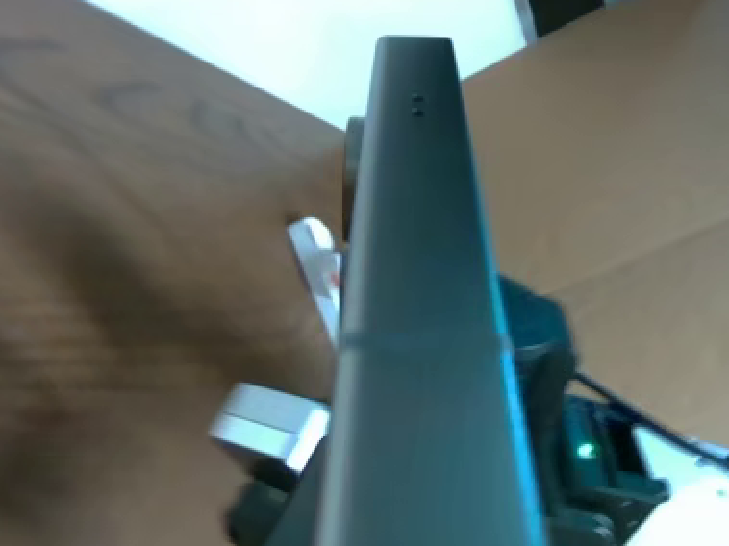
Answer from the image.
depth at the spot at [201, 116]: 0.681 m
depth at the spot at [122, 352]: 0.442 m
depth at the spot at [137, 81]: 0.598 m
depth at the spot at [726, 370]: 0.961 m
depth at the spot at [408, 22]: 0.862 m
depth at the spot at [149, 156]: 0.564 m
